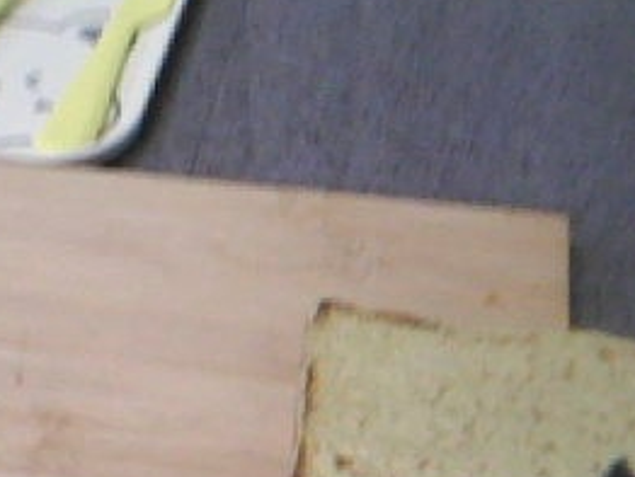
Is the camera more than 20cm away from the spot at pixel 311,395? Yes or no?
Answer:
yes
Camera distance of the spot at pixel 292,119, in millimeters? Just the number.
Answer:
454
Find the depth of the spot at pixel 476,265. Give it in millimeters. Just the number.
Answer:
384
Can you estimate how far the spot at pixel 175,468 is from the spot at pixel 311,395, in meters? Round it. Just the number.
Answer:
0.04
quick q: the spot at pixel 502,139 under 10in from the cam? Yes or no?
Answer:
no
